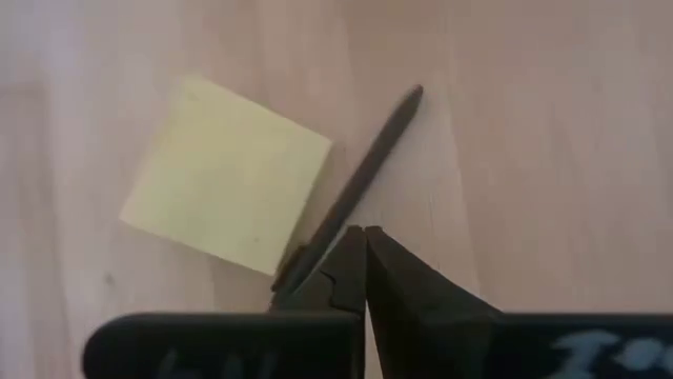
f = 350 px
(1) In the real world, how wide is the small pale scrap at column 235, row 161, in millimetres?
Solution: Close to 75 millimetres.
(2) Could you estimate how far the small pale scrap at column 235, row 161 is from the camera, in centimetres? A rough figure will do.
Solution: I'd estimate 16 centimetres.
